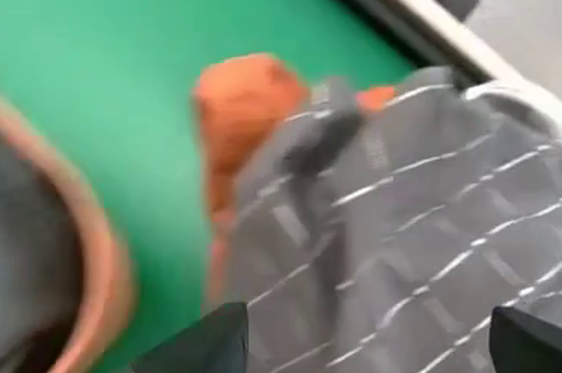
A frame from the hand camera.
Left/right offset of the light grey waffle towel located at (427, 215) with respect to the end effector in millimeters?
Best guess: 33 millimeters to the right.
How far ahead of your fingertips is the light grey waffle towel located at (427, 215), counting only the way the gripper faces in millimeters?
That'd be 109 millimeters.
